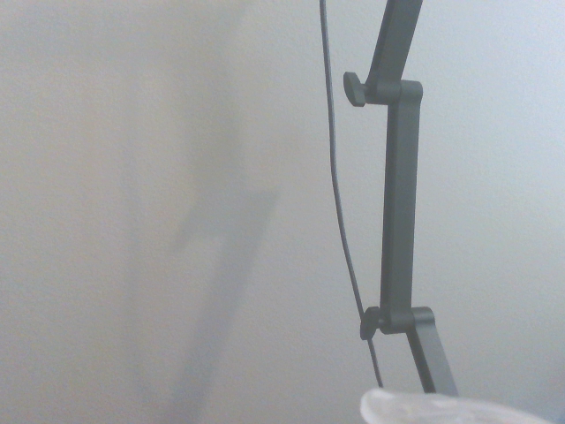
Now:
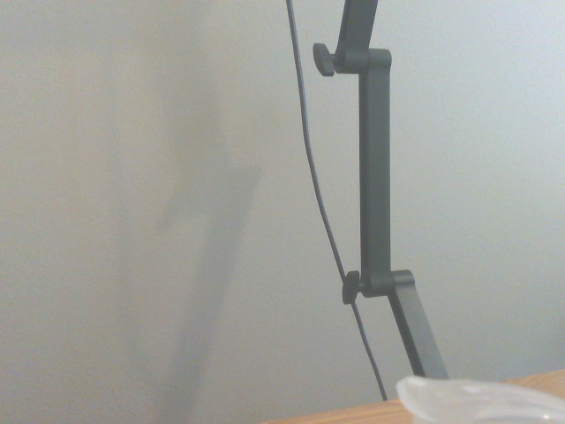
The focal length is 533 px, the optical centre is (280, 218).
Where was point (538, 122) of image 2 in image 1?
[559, 157]
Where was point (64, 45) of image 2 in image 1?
[88, 59]
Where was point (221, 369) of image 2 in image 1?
[225, 394]
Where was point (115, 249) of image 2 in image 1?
[125, 268]
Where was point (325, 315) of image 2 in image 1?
[334, 343]
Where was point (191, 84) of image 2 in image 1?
[214, 104]
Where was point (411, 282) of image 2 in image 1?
[431, 319]
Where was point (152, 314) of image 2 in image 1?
[159, 335]
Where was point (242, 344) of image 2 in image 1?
[248, 369]
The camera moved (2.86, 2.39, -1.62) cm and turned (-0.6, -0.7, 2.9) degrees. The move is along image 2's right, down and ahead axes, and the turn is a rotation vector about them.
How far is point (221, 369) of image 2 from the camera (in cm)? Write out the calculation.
Match in image 1: (225, 394)
Lens distortion: small
Corrected for the turn = (225, 394) rotated by (0.6, 0.7, -2.9) degrees = (241, 390)
Shift in y = 390 - 369 = 21 px
Pixels from centre = 390 - 218 = 172 px
Depth = (focal length · move down - pixels from centre · move ahead) / shift = (533 · 2.39 - 172 · (-1.62)) / 21 = (1273.87 - (-278.64)) / 21 = 1552.51 / 21 = 73.9 cm
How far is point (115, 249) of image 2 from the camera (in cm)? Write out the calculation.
Match in image 1: (125, 268)
Lens distortion: small
Corrected for the turn = (125, 268) rotated by (0.6, 0.7, -2.9) degrees = (135, 270)
Shift in y = 270 - 249 = 21 px
Pixels from centre = 270 - 218 = 52 px
Depth = (focal length · move down - pixels from centre · move ahead) / shift = (533 · 2.39 - 52 · (-1.62)) / 21 = (1273.87 - (-84.24)) / 21 = 1358.11 / 21 = 64.7 cm
